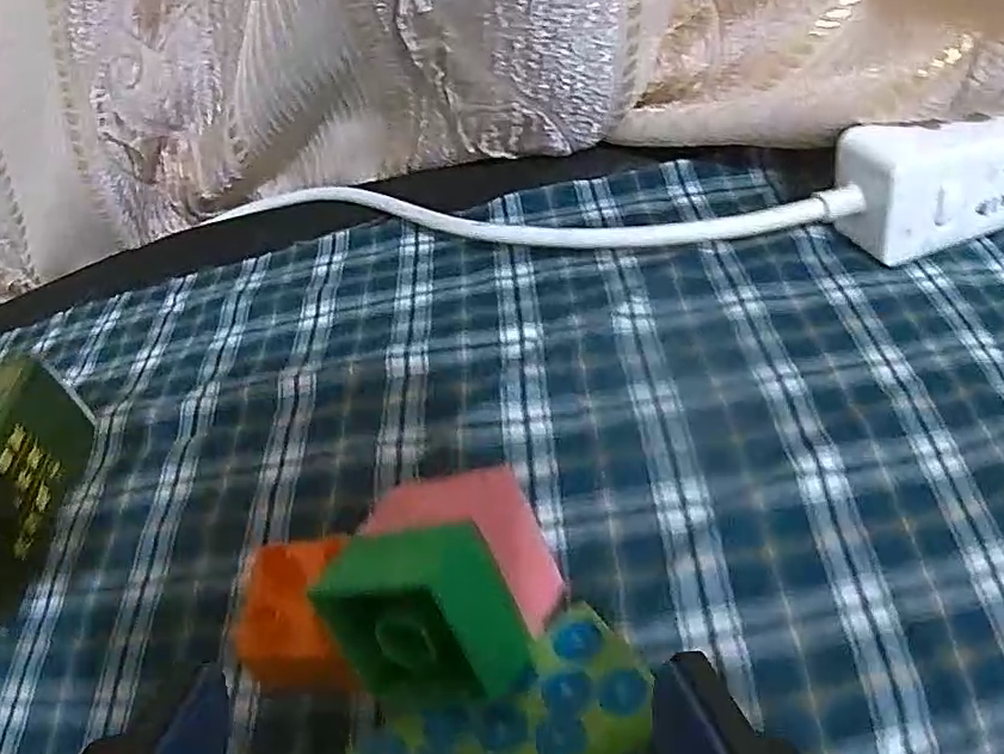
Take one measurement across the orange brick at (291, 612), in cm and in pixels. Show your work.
True size ~ 3.4 cm
Edges: (286, 544), (297, 689)
Apparent size = sqrt((297 - 286)**2 + (689 - 544)**2) = 145 px
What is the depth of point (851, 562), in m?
0.156
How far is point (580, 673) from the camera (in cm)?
14.2
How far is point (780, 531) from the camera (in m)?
0.167
